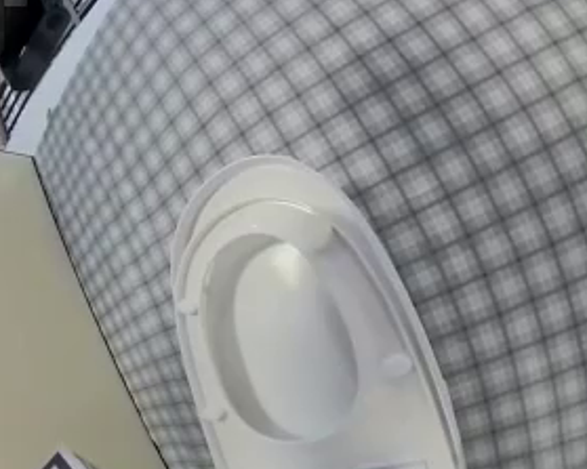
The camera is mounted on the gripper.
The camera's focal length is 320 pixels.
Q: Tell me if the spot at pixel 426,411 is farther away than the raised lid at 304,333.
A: Nope.
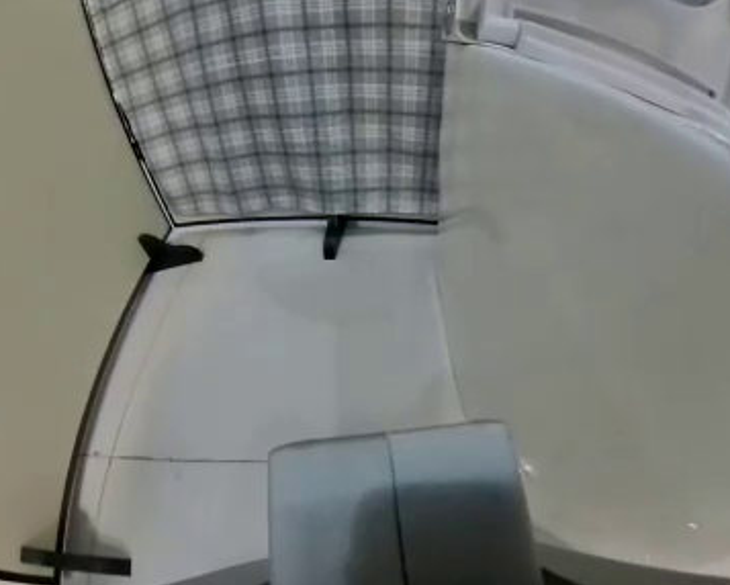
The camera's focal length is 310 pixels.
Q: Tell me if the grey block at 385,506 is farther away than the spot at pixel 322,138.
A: Nope.
